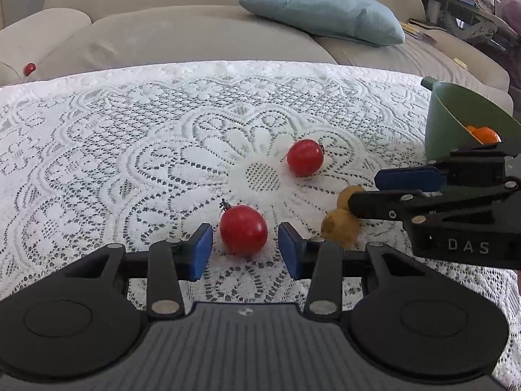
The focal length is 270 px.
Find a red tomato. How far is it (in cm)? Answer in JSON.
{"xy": [244, 230], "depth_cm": 15.9}
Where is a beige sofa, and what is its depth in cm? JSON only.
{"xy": [179, 32], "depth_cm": 54.3}
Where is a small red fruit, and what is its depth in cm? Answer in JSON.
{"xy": [30, 69], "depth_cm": 46.0}
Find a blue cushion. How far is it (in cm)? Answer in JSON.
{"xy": [327, 13], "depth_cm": 59.2}
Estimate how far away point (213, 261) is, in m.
0.16
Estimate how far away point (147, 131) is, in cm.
26.7
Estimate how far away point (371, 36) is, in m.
0.59
